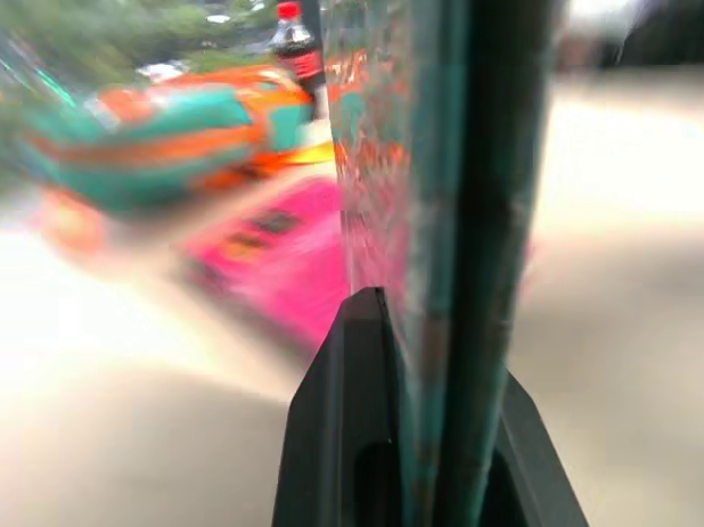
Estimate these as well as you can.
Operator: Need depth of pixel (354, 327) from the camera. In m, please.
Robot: 0.073
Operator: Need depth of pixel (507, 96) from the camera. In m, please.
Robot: 0.044
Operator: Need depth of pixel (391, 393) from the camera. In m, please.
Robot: 0.064
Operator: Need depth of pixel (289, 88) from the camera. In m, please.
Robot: 0.456
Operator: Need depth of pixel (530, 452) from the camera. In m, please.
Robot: 0.063
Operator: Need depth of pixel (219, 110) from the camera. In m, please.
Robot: 0.396
